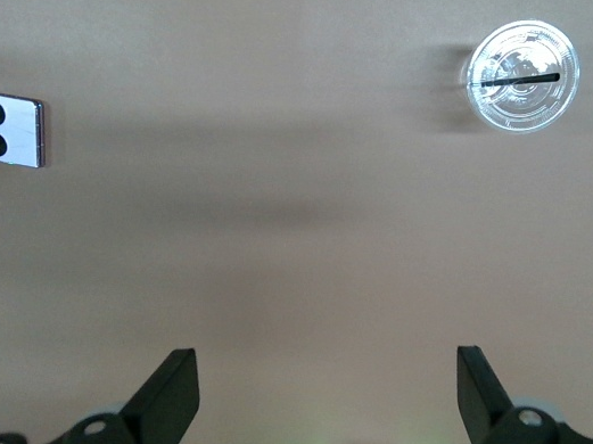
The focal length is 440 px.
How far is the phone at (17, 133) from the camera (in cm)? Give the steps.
Actual size ≈ 8.6 cm
Edge pixels: (17, 97), (17, 164)
Size in pixels = 164 - 97 = 67 px
Depth = focal length × actual size / size in pixels = 440 × 8.6 / 67 = 56.5 cm
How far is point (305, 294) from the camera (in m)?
0.61
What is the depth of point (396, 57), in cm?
51.7
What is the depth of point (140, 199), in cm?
58.2
